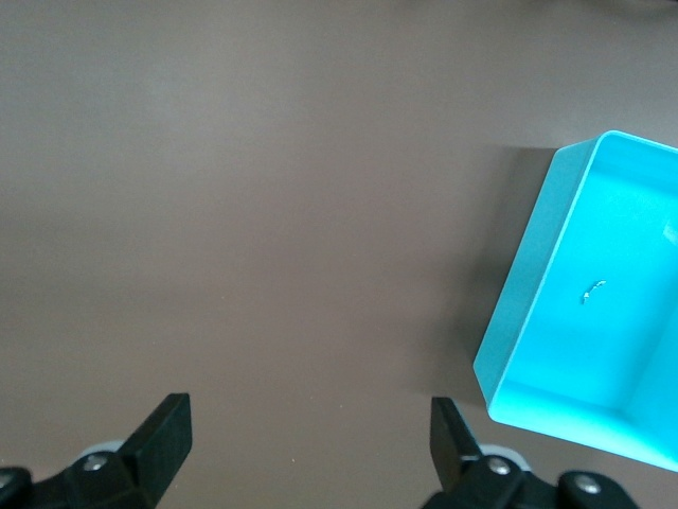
the bin located at column 524, row 319 distance from lens:
43.8 centimetres.
